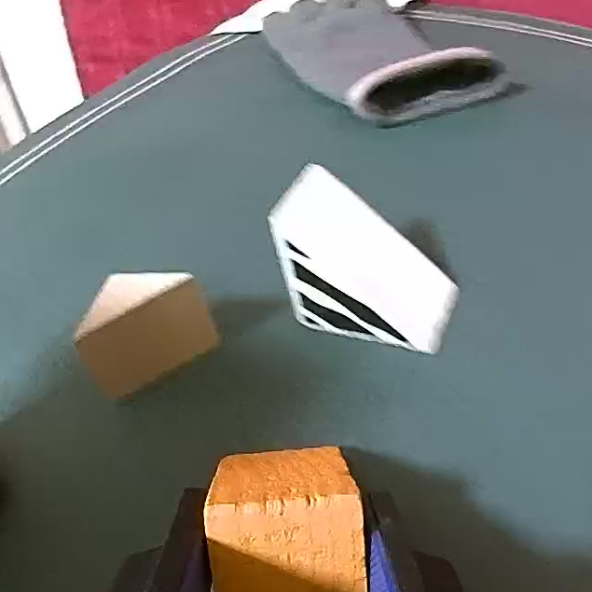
With x increasing to the right across the image, is the x-coordinate of the plain wooden wedge at [146, 331] greater than that of the orange block at [290, 570]?
=> No.
Assuming x increases rightward, does the plain wooden wedge at [146, 331] have a larger x-coordinate than the image's centre pixel?
=> No.
Reading the picture upward from its lower edge, which comes last, the orange block at [290, 570] or the plain wooden wedge at [146, 331]?
=> The plain wooden wedge.
Ranked by vertical place in the image, with rank 1 nearest the top edge, which of the orange block at [290, 570] or the striped white wedge at [361, 275] has the higher-numbered rank?
=> The orange block.
